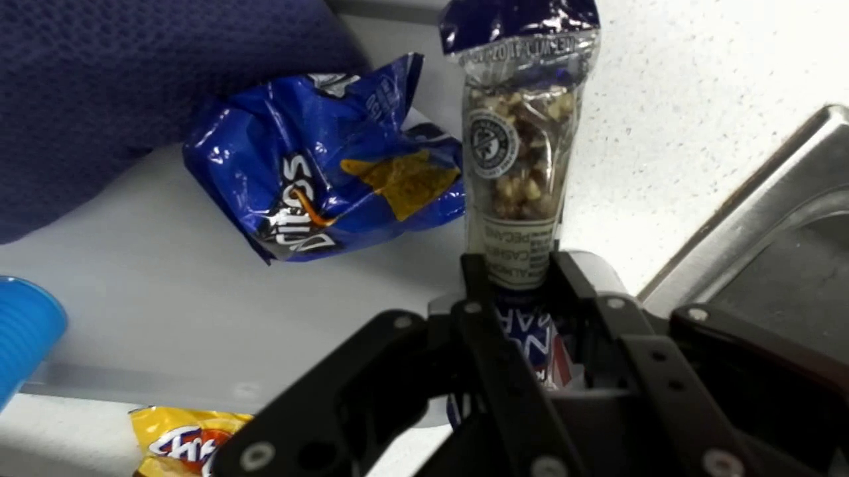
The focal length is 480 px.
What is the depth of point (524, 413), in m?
0.08
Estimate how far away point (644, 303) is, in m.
0.32
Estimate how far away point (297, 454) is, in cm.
7.9
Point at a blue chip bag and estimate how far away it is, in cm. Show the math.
Location: (326, 167)
Endpoints: (206, 190), (445, 133)
Apparent size = √((445 - 206)² + (190 - 133)²) = 246 px
True size ≈ 11.1 cm
Depth = focal length · true size / apparent size = 480 · 11.1 / 246 = 21.7 cm
